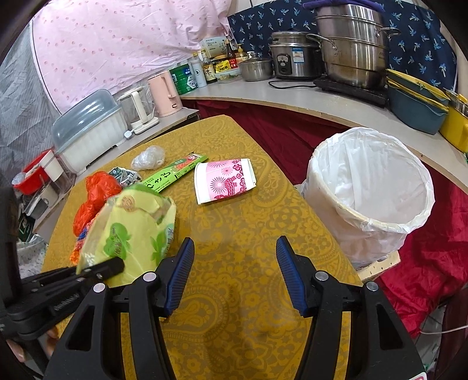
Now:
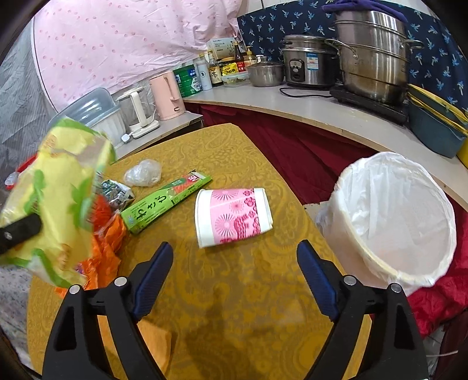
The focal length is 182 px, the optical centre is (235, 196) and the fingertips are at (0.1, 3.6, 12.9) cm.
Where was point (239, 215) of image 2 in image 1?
[229, 177]
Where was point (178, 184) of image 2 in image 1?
[180, 162]
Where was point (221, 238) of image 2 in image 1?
[215, 195]
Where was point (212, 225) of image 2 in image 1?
[208, 186]
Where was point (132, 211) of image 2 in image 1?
[142, 185]
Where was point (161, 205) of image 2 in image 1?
[166, 179]
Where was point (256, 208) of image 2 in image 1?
[242, 172]
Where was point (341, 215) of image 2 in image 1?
[314, 176]
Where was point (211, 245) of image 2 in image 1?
[207, 201]
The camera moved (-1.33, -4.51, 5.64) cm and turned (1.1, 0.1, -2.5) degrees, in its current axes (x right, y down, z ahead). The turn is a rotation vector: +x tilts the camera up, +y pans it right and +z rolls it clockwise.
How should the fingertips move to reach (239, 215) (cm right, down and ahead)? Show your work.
Match in image 1: (229, 177)
Lens distortion: small
Without the rotation = (229, 177) rotated by (-1.1, -0.1, 2.5) degrees = (229, 180)
Parallax in y = 180 − 215 = -35 px
Pixels from centre = 180 − 196 = -16 px
Depth = (focal length × move down − pixels from centre × move ahead) / parallax = (182 × (-4.51) − (-16) × 5.64) / (-35) = (-820.82 − (-90.24)) / (-35) = -730.58 / (-35) = 20.9 cm
Right of the camera = (x − centre x) × depth / focal length = (239 − 235) × 20.9 / 182 = 0.5 cm
Down from the camera = (y − centre y) × depth / focal length = (215 − 196) × 20.9 / 182 = 2.2 cm
From the fingertips = (right, down, depth) − fingertips = (0.5, 2.2, 20.9) − (0.1, 3.6, 12.9) = (0.4, -1.4, 8.0) cm
Between the fingers? no
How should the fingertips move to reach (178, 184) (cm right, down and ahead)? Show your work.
Match in image 1: (180, 162)
Lens distortion: small
Without the rotation = (180, 162) rotated by (-1.1, -0.1, 2.5) degrees = (181, 163)
Parallax in y = 163 − 184 = -21 px
Pixels from centre = 163 − 196 = -33 px
Depth = (focal length × move down − pixels from centre × move ahead) / parallax = (182 × (-4.51) − (-33) × 5.64) / (-21) = (-820.82 − (-186.12)) / (-21) = -634.7 / (-21) = 30.2 cm
Right of the camera ≈ -9.8 cm
Down from the camera ≈ -2.2 cm
From the fingertips = (right, down, depth) − fingertips = (-9.8, -2.2, 30.2) − (0.1, 3.6, 12.9) = (-9.9, -5.8, 17.3) cm
Between the fingers? no
